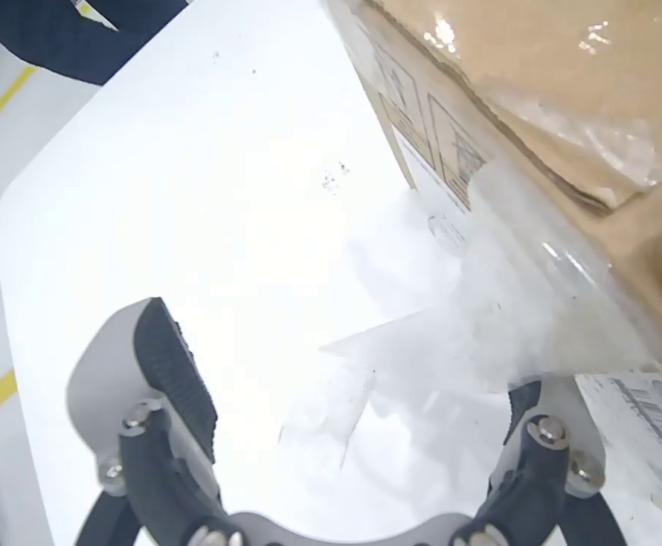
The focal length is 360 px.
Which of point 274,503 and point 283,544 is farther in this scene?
point 274,503

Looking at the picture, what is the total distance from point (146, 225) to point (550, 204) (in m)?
0.352

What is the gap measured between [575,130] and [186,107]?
0.367 meters

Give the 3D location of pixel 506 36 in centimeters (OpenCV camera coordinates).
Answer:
(3.6, -4.9, 7.4)

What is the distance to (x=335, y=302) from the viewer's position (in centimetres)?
25.4

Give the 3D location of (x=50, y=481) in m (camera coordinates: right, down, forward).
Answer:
(-0.276, 0.202, 0.327)

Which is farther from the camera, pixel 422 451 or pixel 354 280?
pixel 354 280

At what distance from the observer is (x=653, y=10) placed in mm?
63

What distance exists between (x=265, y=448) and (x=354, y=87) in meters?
0.281

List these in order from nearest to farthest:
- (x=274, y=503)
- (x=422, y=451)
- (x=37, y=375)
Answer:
(x=422, y=451) → (x=274, y=503) → (x=37, y=375)

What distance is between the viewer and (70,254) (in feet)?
1.247

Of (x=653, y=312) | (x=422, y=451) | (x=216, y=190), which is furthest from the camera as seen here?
(x=216, y=190)

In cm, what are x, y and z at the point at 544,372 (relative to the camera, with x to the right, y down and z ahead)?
(5.9, 2.7, 9.2)

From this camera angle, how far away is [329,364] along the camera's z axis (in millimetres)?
245

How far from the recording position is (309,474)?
0.233 meters

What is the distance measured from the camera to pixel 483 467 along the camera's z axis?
19.4 cm

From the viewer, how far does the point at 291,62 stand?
0.315m

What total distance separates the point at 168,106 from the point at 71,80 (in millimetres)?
1655

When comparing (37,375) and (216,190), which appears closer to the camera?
(216,190)

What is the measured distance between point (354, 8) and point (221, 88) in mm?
285

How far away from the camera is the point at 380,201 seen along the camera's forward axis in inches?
10.10

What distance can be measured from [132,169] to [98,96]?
0.126m

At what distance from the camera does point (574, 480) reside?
0.070 m
